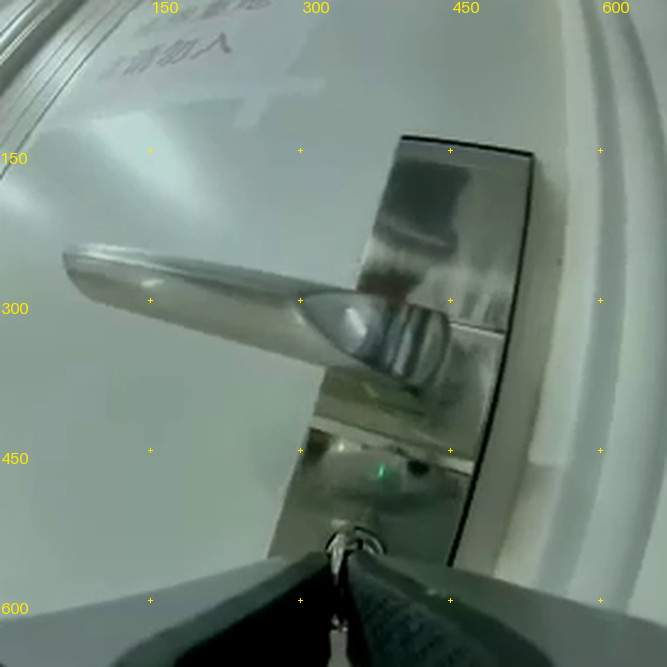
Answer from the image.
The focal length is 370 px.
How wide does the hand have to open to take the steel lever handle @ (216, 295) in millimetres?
20

